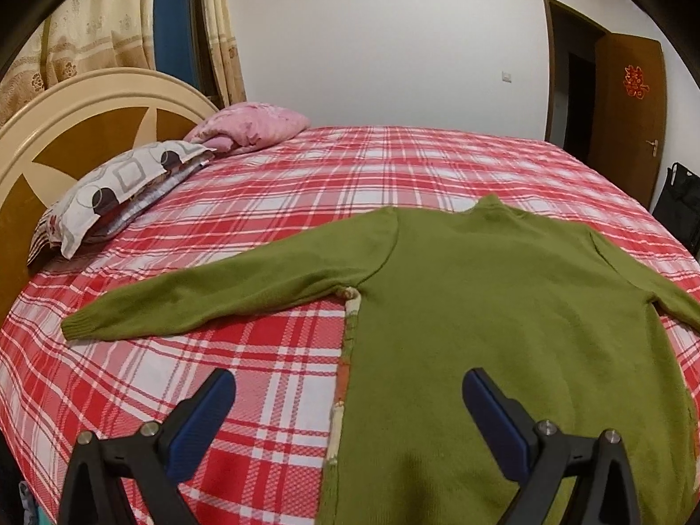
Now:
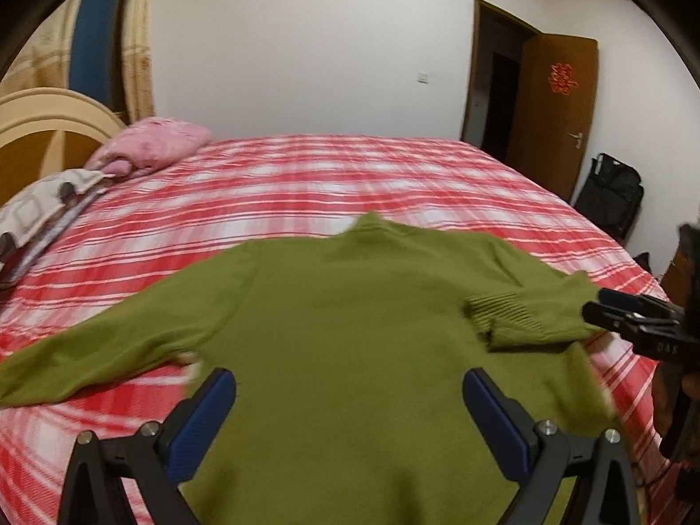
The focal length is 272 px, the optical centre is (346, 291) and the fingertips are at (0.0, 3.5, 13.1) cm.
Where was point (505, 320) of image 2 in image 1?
[605, 295]
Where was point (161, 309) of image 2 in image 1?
[310, 253]
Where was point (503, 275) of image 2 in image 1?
[601, 260]
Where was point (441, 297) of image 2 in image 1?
[554, 269]
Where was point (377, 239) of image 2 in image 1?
[498, 218]
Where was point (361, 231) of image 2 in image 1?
[485, 209]
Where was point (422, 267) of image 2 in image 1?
[535, 244]
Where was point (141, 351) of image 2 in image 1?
[295, 285]
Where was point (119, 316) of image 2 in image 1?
[261, 257]
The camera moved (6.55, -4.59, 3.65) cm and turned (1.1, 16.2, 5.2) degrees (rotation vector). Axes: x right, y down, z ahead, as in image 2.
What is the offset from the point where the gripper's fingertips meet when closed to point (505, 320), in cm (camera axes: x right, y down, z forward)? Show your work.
In image 1: (605, 295)
Lens distortion: too large to triangulate
Estimated depth ≈ 24.8 cm
Right of the camera ≈ 16.6 cm
Down from the camera ≈ 3.1 cm
From the fingertips = (right, down, depth) - fingertips = (16.6, 3.1, 24.8) - (0.0, 3.5, 13.1) = (16.6, -0.4, 11.7) cm
Would the fingertips close on that exact spot? no
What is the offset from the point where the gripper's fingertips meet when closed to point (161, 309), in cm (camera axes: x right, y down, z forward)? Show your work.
In image 1: (310, 253)
Lens distortion: too large to triangulate
Estimated depth ≈ 22.5 cm
Right of the camera ≈ -18.5 cm
Down from the camera ≈ 1.8 cm
From the fingertips = (right, down, depth) - fingertips = (-18.5, 1.8, 22.5) - (0.0, 3.5, 13.1) = (-18.5, -1.7, 9.4) cm
Would the fingertips close on that exact spot? no
